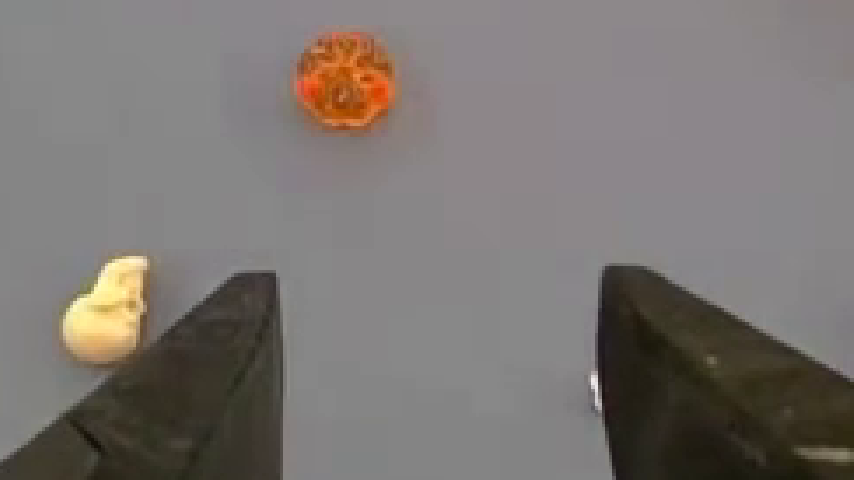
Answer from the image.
Which side edge of the frame is the pale skull closest to: right or left?
left
If someone said the pale skull is to the right of the orange pumpkin in this photo, would they be wrong?
yes
If you slide a card upward over the picture from the bottom, which of the orange pumpkin or the pale skull disappears sooner?
the pale skull
If paint floods the photo upward from the bottom, does the orange pumpkin stay clear of it longer than the pale skull?
yes
